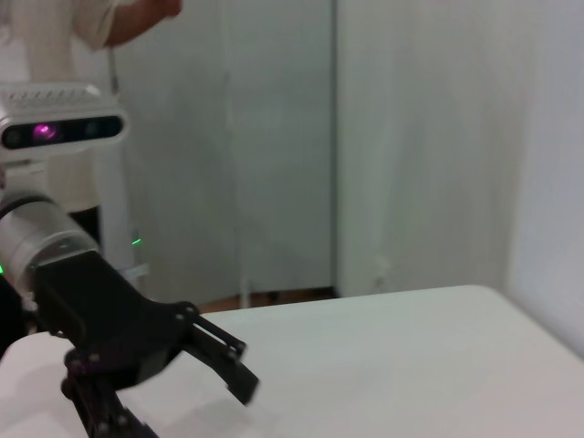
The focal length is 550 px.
If I'm looking through this camera, how far away is the white bench at column 411, row 366? Use cm. -> 59.7
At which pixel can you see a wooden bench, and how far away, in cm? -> Wooden bench not visible
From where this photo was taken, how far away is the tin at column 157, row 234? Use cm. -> Not visible
What distance is the point at column 156, row 57 from the camera at? Use cm. -> 157.2
